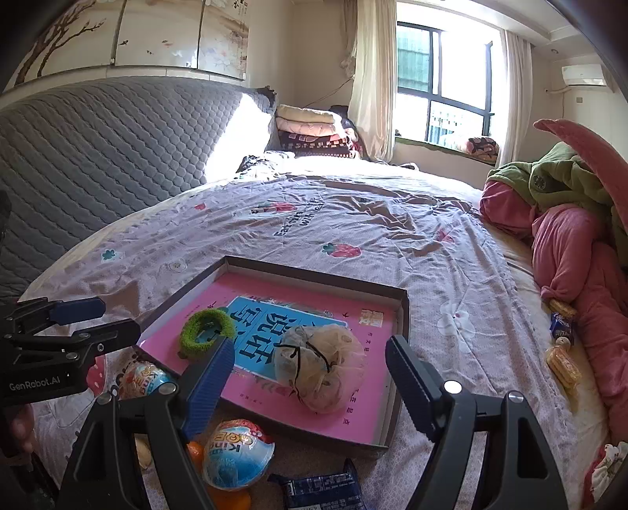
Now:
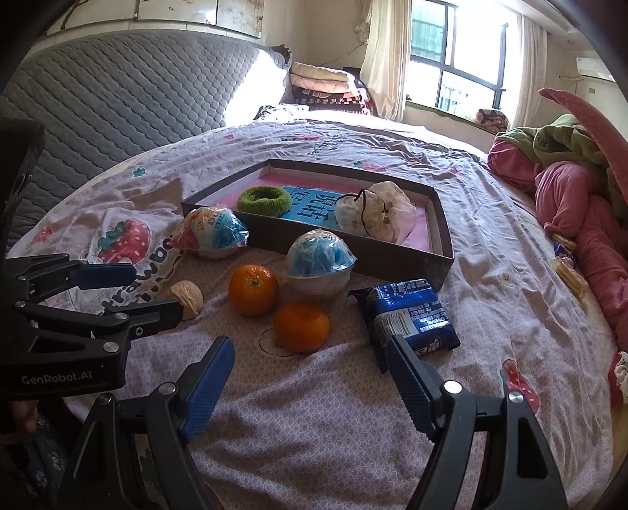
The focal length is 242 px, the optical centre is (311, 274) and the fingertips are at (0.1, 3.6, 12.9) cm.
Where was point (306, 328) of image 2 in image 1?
out of view
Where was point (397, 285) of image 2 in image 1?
[314, 480]
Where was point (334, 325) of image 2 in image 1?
[256, 501]
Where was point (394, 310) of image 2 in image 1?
[305, 506]
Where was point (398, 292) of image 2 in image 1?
[313, 489]
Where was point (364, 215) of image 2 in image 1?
[298, 381]
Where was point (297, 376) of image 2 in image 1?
out of view
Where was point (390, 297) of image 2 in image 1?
[304, 493]
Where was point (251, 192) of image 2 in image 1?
[195, 320]
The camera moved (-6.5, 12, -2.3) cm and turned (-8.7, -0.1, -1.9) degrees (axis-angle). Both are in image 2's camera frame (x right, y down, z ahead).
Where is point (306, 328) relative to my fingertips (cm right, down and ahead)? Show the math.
Same point in image 1: out of view, so can't triangulate
Depth by eye ≈ 15.4 cm
Right of the camera = (x - centre x) * depth / focal length = (306 - 311) * 15.4 / 242 = -0.3 cm
Down from the camera = (y - centre y) * depth / focal length = (328 - 274) * 15.4 / 242 = 3.4 cm
From the fingertips = (right, down, depth) - fingertips = (-0.3, 3.4, 15.4) - (0.1, 3.6, 12.9) = (-0.4, -0.2, 2.5) cm
Between the fingers? no
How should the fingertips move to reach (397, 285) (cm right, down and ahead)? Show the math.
Same point in image 1: (314, 480)
Lens distortion: too large to triangulate
Depth by eye ≈ 17.0 cm
Right of the camera ≈ 6.3 cm
Down from the camera ≈ 0.8 cm
From the fingertips = (right, down, depth) - fingertips = (6.3, 0.8, 17.0) - (0.1, 3.6, 12.9) = (6.2, -2.8, 4.1) cm
Between the fingers? no
